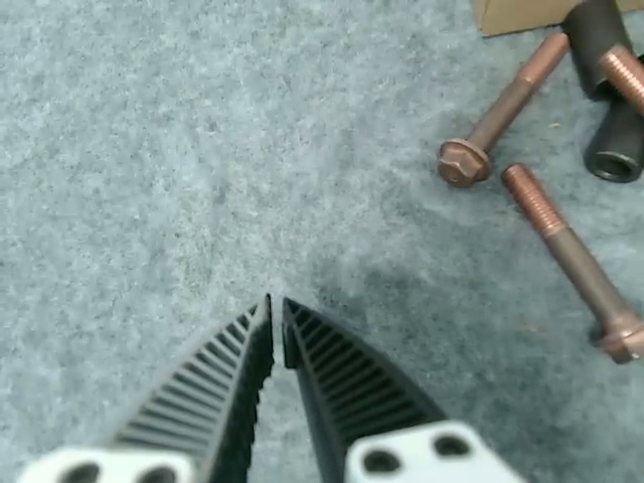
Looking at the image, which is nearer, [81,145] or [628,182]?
[628,182]

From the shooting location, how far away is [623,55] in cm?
14.5

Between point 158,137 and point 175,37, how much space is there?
5.0 centimetres

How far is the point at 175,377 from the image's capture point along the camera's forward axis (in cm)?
9.2

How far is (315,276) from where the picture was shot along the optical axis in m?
0.164

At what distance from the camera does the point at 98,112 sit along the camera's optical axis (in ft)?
0.657

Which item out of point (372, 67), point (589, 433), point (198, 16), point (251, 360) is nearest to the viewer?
point (251, 360)

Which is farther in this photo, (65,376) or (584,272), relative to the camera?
(65,376)

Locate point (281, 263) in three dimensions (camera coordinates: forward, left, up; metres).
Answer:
(0.167, 0.015, -0.007)

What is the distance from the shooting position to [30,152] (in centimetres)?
20.0

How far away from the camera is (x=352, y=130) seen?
0.179m

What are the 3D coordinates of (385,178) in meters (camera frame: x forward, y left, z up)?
(0.171, -0.024, 0.024)

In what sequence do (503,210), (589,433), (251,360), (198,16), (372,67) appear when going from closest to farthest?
(251,360)
(589,433)
(503,210)
(372,67)
(198,16)

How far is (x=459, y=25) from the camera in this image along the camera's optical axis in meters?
0.185

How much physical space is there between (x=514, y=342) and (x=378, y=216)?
2.44 inches

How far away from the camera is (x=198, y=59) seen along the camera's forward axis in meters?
0.200

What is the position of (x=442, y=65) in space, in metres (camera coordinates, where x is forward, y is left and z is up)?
(0.181, -0.048, 0.071)

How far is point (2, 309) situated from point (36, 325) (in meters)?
0.018

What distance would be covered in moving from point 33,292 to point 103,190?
0.048 metres

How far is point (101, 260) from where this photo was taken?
180 millimetres

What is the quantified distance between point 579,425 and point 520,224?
66 millimetres

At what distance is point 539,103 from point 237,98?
11.9 cm

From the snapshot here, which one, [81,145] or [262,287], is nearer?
[262,287]
